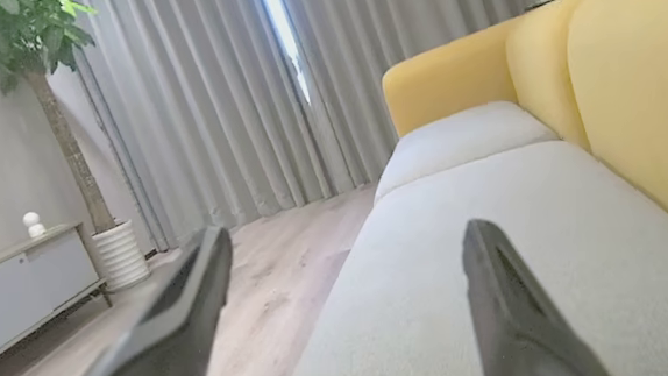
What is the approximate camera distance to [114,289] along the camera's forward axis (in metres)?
3.266

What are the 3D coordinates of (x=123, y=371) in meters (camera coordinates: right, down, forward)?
(-0.028, 0.024, 0.075)

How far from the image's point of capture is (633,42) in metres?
0.862

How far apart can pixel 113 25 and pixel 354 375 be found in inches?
148.52

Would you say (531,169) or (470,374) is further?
(531,169)

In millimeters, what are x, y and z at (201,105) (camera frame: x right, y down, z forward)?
(-884, -553, 3849)

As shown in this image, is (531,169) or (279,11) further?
(279,11)

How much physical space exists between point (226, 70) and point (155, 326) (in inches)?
150.44

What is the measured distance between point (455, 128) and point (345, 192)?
1.721m

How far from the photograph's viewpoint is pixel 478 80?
261.7cm

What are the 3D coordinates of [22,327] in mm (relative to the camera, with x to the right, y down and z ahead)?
(-1340, 602, 2453)

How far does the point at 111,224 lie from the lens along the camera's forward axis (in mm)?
3450

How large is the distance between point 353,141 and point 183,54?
1.263 metres

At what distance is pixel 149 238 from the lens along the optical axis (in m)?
4.079

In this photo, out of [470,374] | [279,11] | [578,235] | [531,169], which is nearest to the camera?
[470,374]

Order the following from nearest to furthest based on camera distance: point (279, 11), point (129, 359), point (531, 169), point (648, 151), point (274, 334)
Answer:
point (129, 359) < point (648, 151) < point (531, 169) < point (274, 334) < point (279, 11)

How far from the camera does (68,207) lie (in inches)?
136.16

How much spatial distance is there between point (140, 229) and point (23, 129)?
1035mm

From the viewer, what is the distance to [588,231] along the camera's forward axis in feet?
2.532

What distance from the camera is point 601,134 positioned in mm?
1236

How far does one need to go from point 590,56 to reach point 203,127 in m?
3.073

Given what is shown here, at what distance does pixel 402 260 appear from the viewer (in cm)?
92.5

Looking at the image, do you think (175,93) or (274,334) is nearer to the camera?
(274,334)
